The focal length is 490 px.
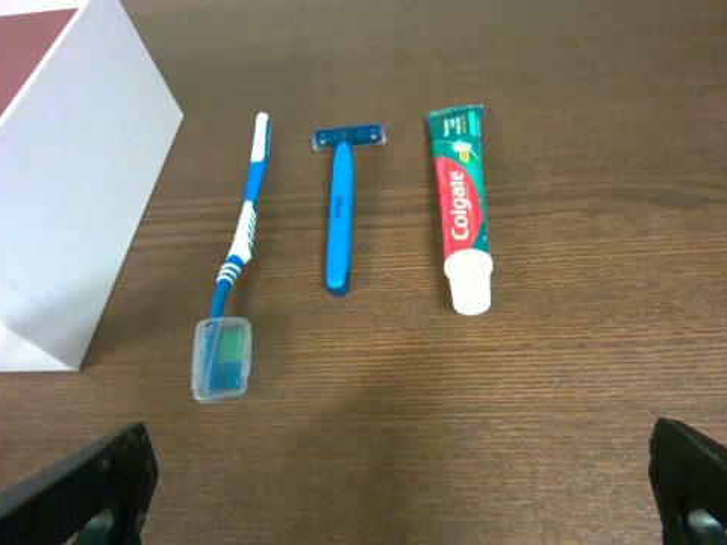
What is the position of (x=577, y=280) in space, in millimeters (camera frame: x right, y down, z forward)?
(100, 4, 223)

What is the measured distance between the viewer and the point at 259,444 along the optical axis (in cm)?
20.6

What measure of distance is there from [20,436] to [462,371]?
20.0 cm

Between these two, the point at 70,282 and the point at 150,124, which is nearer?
the point at 70,282

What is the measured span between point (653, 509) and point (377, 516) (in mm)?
98

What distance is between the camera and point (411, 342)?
220 millimetres

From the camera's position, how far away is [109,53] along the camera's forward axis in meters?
0.272

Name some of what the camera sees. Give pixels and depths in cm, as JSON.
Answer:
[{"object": "toothbrush", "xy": [237, 259], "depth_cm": 25.1}, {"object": "toothpaste tube", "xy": [461, 205], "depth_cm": 23.4}, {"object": "blue razor", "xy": [344, 205], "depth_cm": 25.6}]

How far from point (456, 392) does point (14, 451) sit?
0.196m

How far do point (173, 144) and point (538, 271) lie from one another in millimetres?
248

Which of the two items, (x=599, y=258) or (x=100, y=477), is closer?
(x=100, y=477)

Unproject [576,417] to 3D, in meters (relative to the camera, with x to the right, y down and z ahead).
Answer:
(0.084, 0.057, 0.189)

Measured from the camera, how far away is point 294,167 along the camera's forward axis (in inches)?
11.78

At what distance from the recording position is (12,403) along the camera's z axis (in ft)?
0.783

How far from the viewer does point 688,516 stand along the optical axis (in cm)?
7.4

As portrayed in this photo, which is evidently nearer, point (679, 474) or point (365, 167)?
point (679, 474)

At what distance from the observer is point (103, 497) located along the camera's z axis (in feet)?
0.277

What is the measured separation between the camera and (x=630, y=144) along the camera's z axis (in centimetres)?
26.5
